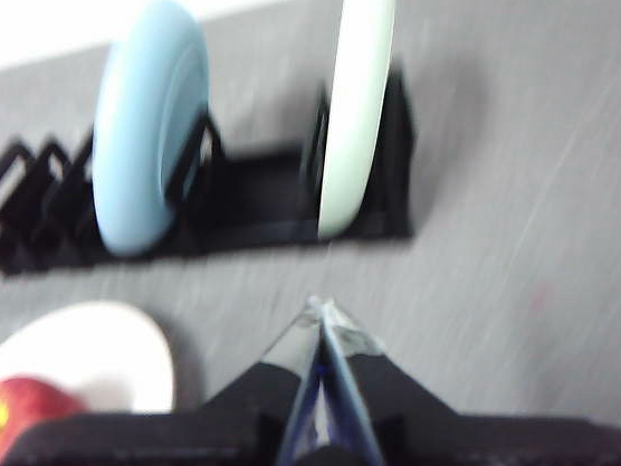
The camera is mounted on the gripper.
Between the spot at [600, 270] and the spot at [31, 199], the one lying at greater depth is the spot at [31, 199].
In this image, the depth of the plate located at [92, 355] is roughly 40.4 centimetres.
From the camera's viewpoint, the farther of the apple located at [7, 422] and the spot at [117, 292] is the spot at [117, 292].
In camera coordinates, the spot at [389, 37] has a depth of 27.8 centimetres.
